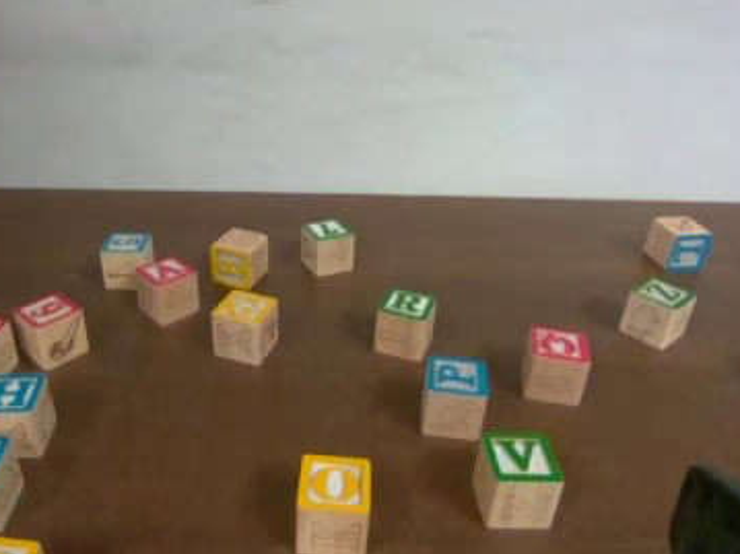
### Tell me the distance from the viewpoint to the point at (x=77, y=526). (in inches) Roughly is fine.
approx. 11 in

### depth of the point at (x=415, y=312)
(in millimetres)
approx. 408 mm

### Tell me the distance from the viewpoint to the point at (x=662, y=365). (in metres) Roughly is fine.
approx. 0.43 m

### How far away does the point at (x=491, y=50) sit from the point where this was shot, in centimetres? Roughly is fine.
approx. 58 cm

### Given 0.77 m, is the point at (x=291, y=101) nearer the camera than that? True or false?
true

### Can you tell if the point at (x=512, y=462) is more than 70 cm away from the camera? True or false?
false

